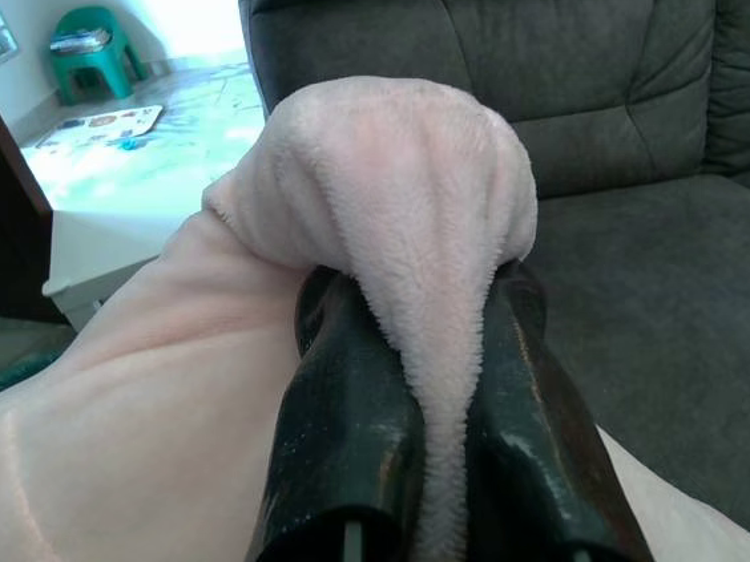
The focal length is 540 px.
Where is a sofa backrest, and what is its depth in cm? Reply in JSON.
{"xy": [575, 29], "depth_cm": 76.2}
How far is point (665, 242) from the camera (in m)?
0.675
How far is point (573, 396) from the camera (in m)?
0.058
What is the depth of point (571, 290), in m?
0.619
